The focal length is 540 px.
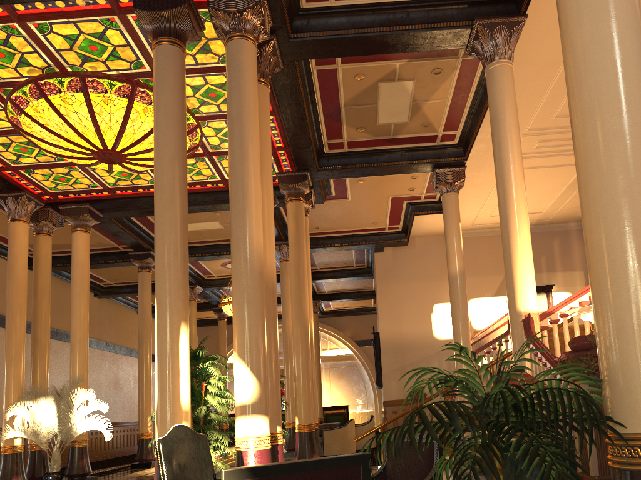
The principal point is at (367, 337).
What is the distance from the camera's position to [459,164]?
36.2 ft

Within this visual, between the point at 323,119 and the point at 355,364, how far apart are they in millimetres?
18731

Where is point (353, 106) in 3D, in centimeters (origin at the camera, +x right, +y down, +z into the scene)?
(-21, -390, 920)

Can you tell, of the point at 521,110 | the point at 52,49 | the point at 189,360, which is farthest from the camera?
the point at 521,110

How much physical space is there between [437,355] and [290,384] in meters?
4.61

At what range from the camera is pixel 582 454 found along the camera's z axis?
4.73 m

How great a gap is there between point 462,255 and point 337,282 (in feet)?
35.8

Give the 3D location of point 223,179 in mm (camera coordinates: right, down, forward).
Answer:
(-2992, -3334, 11485)

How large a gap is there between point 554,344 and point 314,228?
976cm

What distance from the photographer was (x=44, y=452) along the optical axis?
439 inches

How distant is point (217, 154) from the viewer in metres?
10.4

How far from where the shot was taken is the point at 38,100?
314 inches

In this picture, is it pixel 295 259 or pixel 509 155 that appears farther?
pixel 295 259

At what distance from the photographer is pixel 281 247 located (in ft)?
49.3

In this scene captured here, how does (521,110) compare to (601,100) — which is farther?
(521,110)

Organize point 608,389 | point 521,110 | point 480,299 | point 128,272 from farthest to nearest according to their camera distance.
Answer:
1. point 128,272
2. point 480,299
3. point 521,110
4. point 608,389

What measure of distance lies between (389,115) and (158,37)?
445 cm

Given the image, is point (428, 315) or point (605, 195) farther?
point (428, 315)

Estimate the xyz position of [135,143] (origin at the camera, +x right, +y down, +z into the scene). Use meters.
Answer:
(-3.74, -3.14, 8.83)

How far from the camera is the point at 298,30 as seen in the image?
700 cm

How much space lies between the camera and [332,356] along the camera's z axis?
27486mm

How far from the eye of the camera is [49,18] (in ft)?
21.9

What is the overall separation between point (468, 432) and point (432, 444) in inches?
38.4
